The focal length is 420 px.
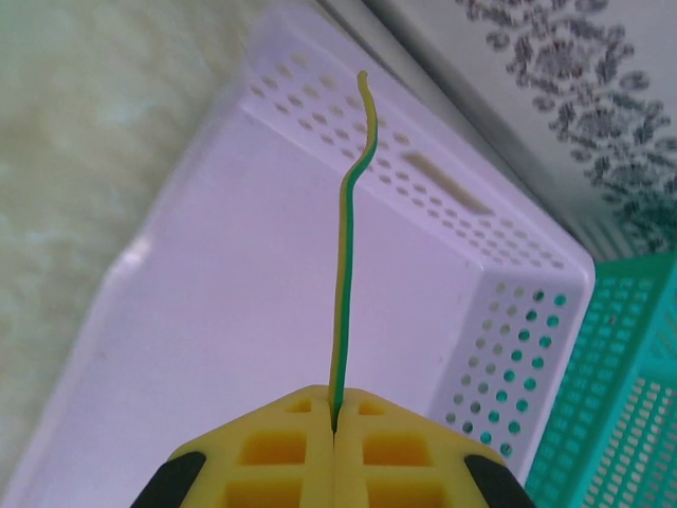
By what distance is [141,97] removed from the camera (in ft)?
0.660

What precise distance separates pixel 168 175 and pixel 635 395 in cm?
51.5

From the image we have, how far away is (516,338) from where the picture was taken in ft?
0.946

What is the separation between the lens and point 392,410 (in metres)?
0.079

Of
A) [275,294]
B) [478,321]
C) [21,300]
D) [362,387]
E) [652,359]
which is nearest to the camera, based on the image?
[21,300]

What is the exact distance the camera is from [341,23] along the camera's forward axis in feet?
0.843

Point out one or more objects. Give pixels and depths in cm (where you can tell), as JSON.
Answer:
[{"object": "yellow-green cable", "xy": [344, 243]}, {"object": "purple basket", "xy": [497, 319], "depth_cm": 30.5}]

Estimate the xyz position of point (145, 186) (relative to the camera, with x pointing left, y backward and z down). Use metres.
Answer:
(0.093, -0.206, -0.035)

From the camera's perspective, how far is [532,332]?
28.1cm

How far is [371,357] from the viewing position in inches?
11.19

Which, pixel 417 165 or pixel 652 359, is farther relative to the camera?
pixel 652 359

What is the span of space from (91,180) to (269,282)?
0.339 feet

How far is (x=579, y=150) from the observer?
31.2 cm

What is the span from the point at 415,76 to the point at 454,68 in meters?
0.031

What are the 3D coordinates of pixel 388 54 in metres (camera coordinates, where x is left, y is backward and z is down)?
(-0.038, -0.277, -0.136)

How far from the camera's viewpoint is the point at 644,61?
0.226 metres

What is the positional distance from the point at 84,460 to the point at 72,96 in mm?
174

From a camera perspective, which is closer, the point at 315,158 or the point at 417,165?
the point at 417,165
